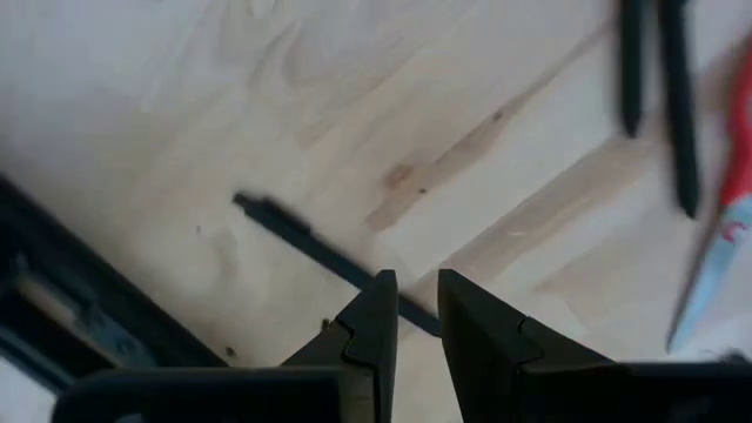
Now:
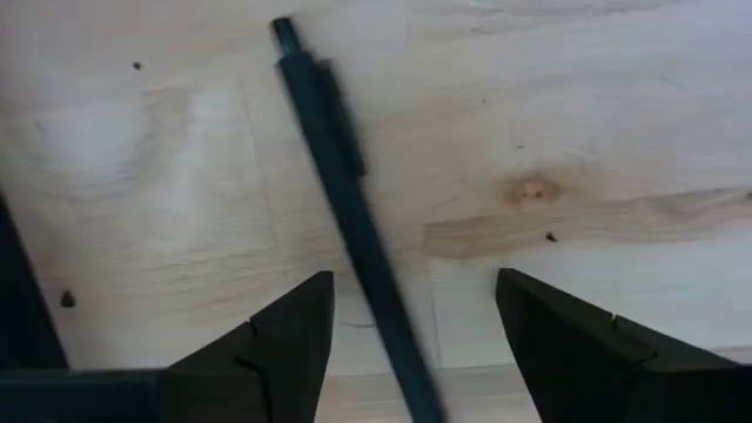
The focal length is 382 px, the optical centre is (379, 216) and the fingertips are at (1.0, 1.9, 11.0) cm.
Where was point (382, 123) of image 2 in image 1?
[312, 194]
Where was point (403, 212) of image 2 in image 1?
[347, 222]
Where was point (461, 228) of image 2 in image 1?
[381, 210]
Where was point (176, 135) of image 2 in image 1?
[231, 248]
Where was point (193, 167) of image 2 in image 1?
[247, 258]
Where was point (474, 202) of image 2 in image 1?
[378, 196]
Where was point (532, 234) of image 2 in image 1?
[414, 194]
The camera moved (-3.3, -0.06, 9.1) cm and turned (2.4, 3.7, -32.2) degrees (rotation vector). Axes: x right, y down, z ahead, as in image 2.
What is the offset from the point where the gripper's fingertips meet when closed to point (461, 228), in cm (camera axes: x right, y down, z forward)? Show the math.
Same point in image 1: (381, 210)
Lens distortion: small
Without the rotation = (381, 210) rotated by (-2.4, -3.7, 32.2) degrees = (356, 220)
Disparity in x = 356 - 461 = -105 px
Pixels from centre = 356 - 379 = -23 px
Depth = (focal length × move right - pixels from centre × move ahead) / disparity = (382 × (-3.3) - (-23) × 9.1) / (-105) = (-1260.6 - (-209.3)) / (-105) = -1051.3 / (-105) = 10.0 cm
Right of the camera = (x - centre x) × depth / focal length = (461 - 379) × 10.0 / 382 = 2.1 cm
Down from the camera = (y - centre y) × depth / focal length = (228 - 216) × 10.0 / 382 = 0.3 cm
Offset = (right, down, depth) - fingertips = (2.1, 0.3, 10.0) - (1.0, 1.9, 11.0) = (1.1, -1.6, -1.0) cm
Between the fingers? no
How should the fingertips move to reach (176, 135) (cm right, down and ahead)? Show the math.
Same point in image 1: (231, 248)
Lens distortion: small
Without the rotation = (231, 248) rotated by (-2.4, -3.7, 32.2) degrees = (205, 171)
Disparity in y = 171 - 135 = 36 px
Pixels from centre = 171 - 216 = -45 px
Depth = (focal length × move down - pixels from centre × move ahead) / disparity = (382 × (-0.06) - (-45) × 9.1) / 36 = (-22.92 - (-409.5)) / 36 = 386.58 / 36 = 10.7 cm
Right of the camera = (x - centre x) × depth / focal length = (176 - 379) × 10.7 / 382 = -5.7 cm
Down from the camera = (y - centre y) × depth / focal length = (135 - 216) × 10.7 / 382 = -2.3 cm
Offset = (right, down, depth) - fingertips = (-5.7, -2.3, 10.7) - (1.0, 1.9, 11.0) = (-6.7, -4.2, -0.3) cm
Between the fingers? no
